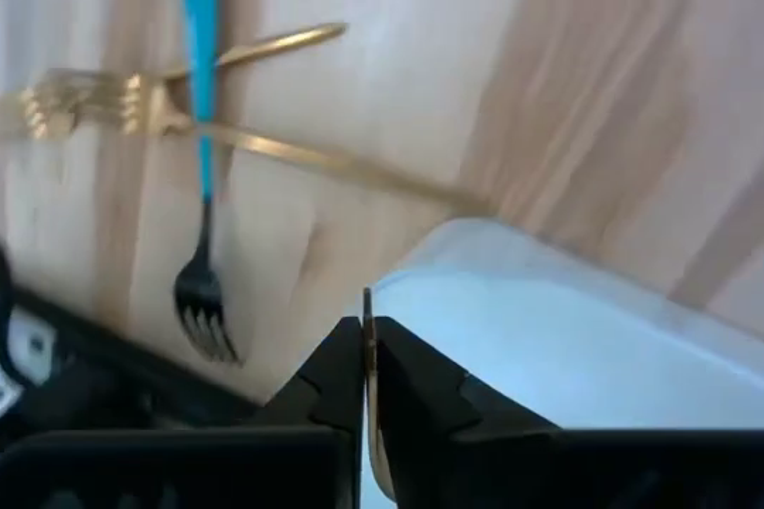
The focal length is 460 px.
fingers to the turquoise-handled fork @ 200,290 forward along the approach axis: 10 cm
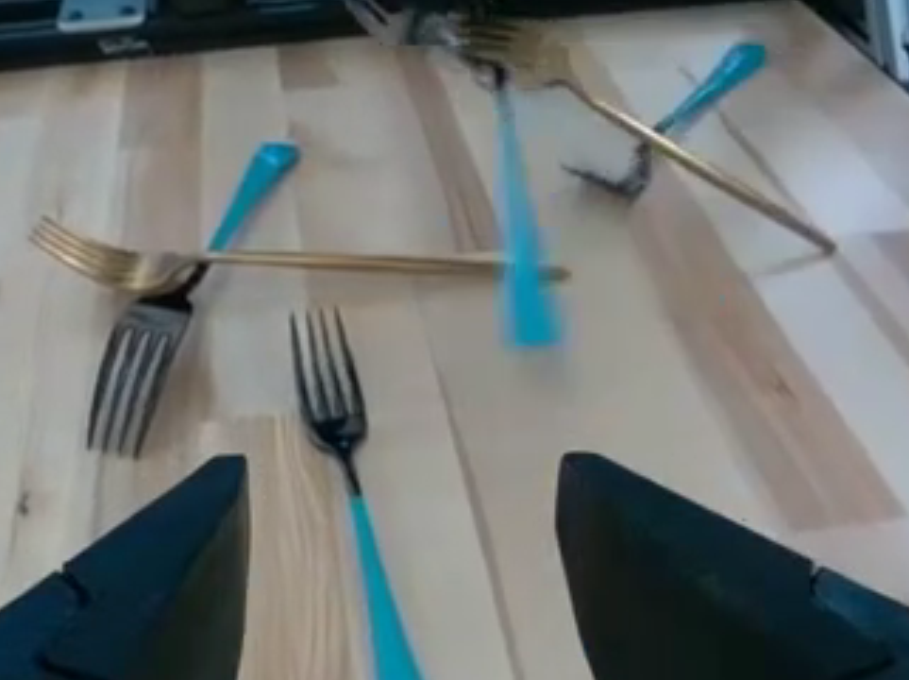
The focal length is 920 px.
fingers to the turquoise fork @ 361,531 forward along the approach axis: 15 cm
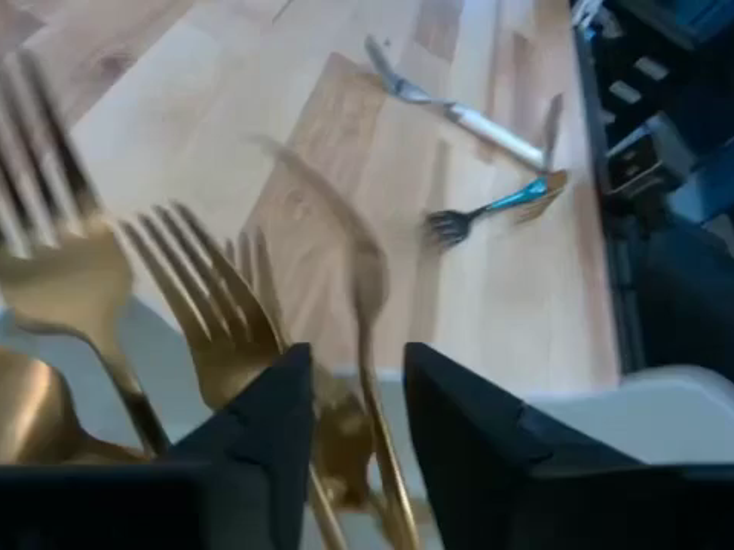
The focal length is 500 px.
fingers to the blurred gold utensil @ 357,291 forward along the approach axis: 12 cm
